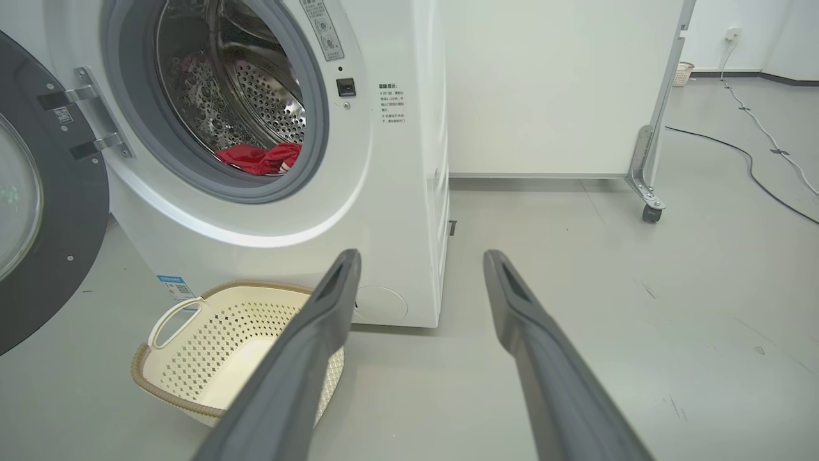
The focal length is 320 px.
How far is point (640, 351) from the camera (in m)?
0.538
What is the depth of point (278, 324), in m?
0.590
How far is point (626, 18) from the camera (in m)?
0.699
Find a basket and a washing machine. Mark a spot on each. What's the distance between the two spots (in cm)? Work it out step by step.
Basket: pixel (192, 370), depth: about 51.4 cm
Washing machine: pixel (151, 82), depth: about 45.3 cm
Difference in the image plane: about 45.3 cm
Depth difference = 51.4 - 45.3 = 6.1 cm
Distance = sqrt(difference in the image plane^2 + depth difference^2) = sqrt(45.3^2 + 6.1^2) = 45.7 cm
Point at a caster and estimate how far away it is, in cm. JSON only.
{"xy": [652, 213], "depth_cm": 82.4}
